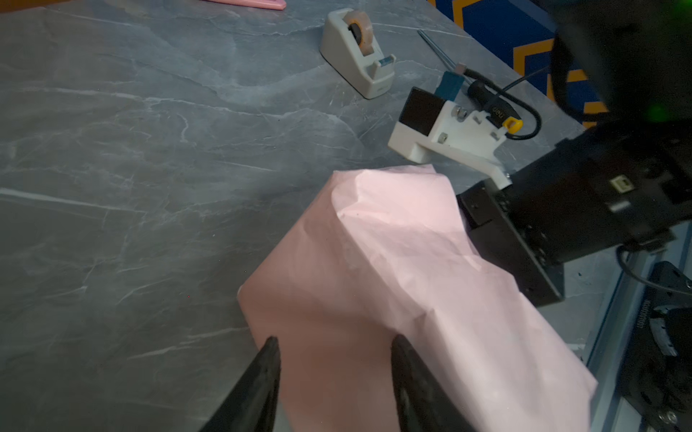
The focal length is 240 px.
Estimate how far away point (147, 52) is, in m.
0.309
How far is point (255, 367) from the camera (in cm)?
7.6
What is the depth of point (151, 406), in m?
0.175
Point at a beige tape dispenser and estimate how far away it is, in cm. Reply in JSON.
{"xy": [359, 56], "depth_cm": 33.0}
